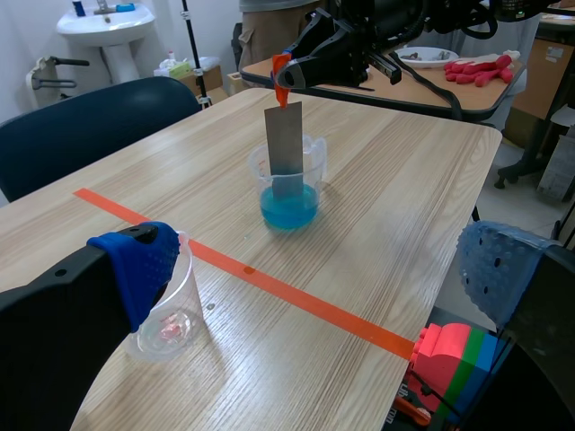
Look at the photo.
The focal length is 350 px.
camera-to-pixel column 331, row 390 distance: 29 cm
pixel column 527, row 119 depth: 179 cm
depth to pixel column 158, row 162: 61 cm
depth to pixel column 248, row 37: 132 cm
